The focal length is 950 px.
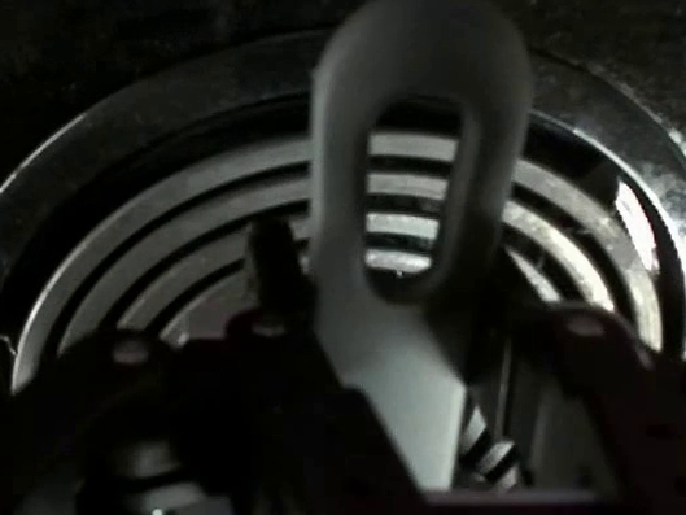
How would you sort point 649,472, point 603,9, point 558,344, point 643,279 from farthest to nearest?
point 643,279 > point 603,9 > point 558,344 > point 649,472

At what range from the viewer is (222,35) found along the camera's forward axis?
22.1cm

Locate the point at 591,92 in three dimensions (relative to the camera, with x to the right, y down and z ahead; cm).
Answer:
(6.1, -4.1, 24.6)

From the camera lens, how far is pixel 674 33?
0.793 ft

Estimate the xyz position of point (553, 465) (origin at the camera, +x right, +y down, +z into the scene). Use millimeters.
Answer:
(26, 27, 130)

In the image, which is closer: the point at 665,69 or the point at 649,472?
the point at 649,472

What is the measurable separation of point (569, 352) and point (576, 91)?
0.426 feet

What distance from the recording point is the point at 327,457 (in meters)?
0.10

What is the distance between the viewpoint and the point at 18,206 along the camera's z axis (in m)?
0.24

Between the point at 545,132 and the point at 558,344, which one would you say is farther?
the point at 545,132

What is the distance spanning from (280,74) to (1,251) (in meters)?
0.09

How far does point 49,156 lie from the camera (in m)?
0.23

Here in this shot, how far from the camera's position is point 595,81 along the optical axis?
0.24 metres

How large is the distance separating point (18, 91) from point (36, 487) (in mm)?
151

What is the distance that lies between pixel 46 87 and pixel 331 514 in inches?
6.48

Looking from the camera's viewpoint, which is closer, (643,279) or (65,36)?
(65,36)

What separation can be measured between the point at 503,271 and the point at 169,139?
0.10 m

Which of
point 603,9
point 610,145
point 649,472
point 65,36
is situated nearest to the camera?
point 649,472

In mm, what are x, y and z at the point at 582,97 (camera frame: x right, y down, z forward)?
(59, -40, 246)

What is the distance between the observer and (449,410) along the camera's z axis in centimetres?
16.9

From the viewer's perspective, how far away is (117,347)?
117mm

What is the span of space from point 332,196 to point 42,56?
0.10 m

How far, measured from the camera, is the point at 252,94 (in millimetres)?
228
